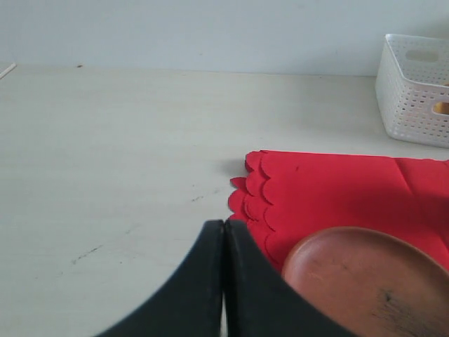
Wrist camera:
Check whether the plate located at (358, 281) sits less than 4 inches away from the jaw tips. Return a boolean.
False

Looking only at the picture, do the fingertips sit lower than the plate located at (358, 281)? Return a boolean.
False

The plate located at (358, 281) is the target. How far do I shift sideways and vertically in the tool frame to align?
4.3 inches right and 5.1 inches down

